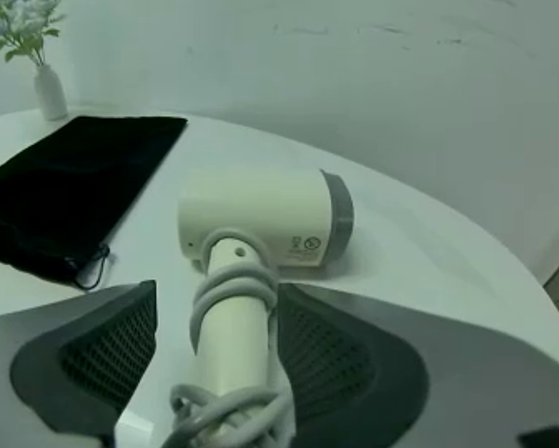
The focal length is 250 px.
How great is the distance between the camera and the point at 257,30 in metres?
0.342

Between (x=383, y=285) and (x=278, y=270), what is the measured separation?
86mm

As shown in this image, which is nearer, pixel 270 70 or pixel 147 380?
pixel 147 380

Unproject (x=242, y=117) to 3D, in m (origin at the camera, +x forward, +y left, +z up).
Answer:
(0.446, 0.065, 0.201)

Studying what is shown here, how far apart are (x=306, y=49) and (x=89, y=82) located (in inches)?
20.27

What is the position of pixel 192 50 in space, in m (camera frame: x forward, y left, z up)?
(0.369, 0.148, 0.316)

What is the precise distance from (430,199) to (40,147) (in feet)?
1.890

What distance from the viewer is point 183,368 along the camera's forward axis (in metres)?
0.141

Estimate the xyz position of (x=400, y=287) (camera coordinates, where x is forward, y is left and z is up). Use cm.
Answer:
(21.1, -9.8, -5.3)

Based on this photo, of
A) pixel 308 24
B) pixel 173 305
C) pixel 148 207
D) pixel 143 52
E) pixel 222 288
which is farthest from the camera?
pixel 143 52

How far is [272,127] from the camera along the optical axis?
0.451 meters

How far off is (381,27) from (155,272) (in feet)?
1.486

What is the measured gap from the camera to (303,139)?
45.9 cm

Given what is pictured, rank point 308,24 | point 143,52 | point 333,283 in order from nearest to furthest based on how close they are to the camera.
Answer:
1. point 333,283
2. point 308,24
3. point 143,52

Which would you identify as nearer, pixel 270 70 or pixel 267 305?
pixel 267 305

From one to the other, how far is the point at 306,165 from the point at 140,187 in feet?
0.707

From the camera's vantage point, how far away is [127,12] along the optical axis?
31.8 cm

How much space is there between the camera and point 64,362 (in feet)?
0.142

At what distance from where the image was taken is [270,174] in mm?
174

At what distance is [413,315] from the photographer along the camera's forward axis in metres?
0.080

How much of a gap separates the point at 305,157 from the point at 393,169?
215 millimetres

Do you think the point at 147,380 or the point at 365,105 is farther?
the point at 365,105

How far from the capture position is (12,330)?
39mm
